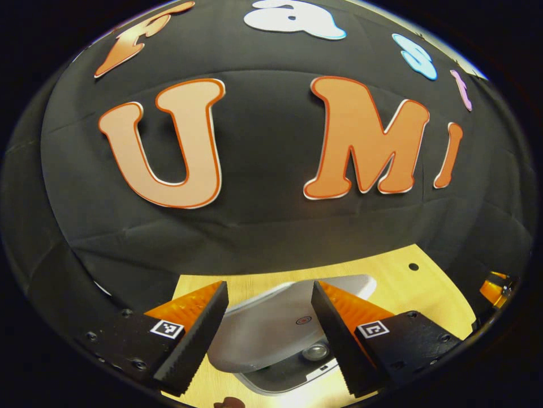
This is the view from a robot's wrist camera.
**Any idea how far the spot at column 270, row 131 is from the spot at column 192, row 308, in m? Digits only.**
0.35

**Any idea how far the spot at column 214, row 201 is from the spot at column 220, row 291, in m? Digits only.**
0.32

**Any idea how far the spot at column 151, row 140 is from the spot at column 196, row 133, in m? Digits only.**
0.12

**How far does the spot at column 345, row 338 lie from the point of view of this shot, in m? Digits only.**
0.06

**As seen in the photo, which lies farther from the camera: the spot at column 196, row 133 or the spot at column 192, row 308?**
spot at column 196, row 133

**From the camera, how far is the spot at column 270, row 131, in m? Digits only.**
0.34

